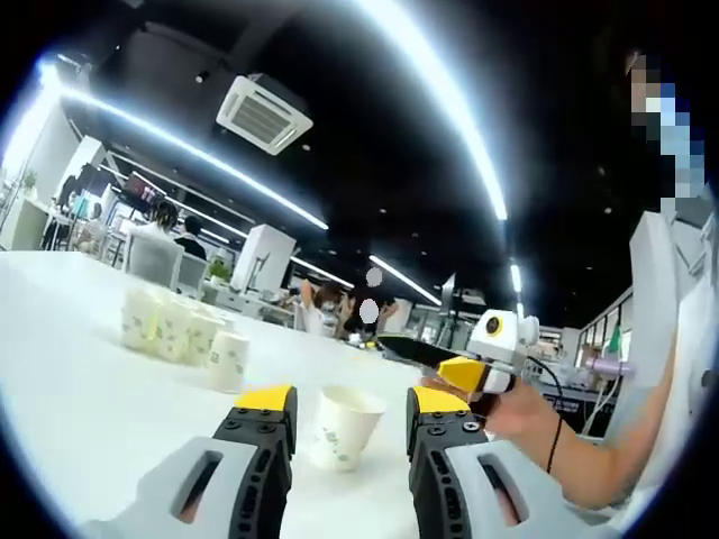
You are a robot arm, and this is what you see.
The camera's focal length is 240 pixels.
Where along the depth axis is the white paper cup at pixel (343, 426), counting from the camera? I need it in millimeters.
~184 mm
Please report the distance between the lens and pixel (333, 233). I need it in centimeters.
~472.0 cm
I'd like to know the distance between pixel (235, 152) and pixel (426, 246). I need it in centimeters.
~352.4 cm
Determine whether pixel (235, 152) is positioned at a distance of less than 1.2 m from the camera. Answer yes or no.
no
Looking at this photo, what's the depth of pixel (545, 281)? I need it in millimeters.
~3425 mm
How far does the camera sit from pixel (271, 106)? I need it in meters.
~1.655 m
